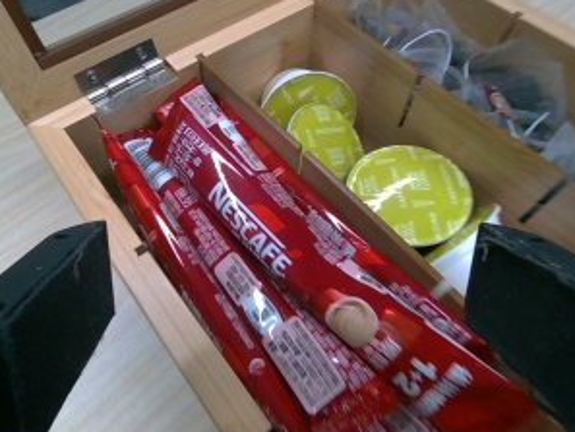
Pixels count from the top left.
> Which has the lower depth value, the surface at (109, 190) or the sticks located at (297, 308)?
The sticks located at (297, 308)
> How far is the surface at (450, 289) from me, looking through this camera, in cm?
13.7 cm
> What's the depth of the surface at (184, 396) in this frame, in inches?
7.2 in
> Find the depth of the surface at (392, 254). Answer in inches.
5.8 in
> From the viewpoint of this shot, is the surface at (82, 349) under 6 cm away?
No
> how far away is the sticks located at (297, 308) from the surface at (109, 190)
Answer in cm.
10.1 cm
